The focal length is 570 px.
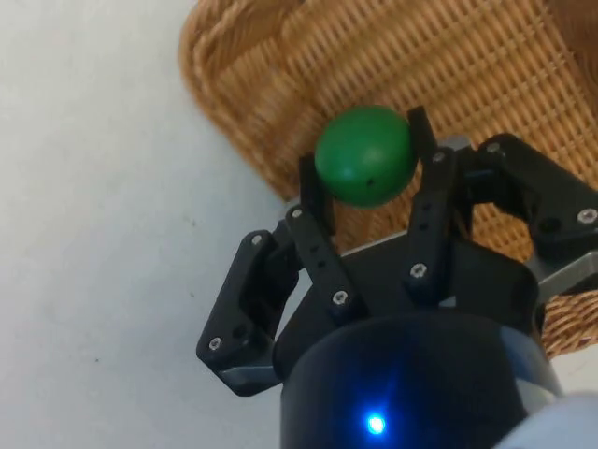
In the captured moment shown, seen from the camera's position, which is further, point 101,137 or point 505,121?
point 101,137

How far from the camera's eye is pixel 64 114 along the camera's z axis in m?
0.342

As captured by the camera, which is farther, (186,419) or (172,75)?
(186,419)

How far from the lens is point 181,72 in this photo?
0.868ft

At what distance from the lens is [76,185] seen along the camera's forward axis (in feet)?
1.219

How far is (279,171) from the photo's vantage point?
0.970 ft

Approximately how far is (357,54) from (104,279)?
0.246m

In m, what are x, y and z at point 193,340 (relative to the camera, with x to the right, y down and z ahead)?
(-0.086, 0.085, 0.458)

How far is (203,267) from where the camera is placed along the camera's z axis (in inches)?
16.19

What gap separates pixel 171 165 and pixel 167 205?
0.031 metres

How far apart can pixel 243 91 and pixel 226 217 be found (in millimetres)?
116

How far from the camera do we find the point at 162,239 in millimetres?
397

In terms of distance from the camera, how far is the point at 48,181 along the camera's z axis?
370mm

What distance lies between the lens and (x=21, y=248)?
403 mm

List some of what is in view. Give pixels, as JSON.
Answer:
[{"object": "green ball", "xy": [364, 155]}]

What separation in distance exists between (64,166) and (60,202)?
2.9 centimetres

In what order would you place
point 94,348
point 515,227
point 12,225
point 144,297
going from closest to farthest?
point 515,227 < point 12,225 < point 144,297 < point 94,348

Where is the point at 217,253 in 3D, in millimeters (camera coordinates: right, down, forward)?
(-59, 14, 403)
